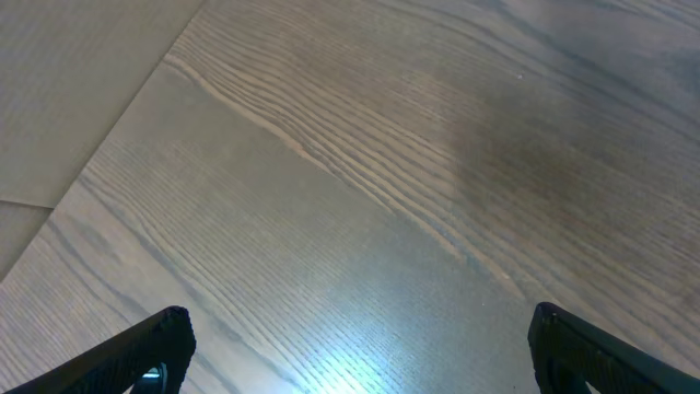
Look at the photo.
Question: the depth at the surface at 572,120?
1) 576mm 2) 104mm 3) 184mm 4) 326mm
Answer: 4)

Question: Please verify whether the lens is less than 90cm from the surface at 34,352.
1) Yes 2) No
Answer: 1)

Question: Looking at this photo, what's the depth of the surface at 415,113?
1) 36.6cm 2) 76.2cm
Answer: 1)

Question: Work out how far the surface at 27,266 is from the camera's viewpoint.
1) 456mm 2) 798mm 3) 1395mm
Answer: 1)

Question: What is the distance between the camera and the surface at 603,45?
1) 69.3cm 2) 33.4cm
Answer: 2)

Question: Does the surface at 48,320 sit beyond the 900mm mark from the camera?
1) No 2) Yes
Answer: 1)

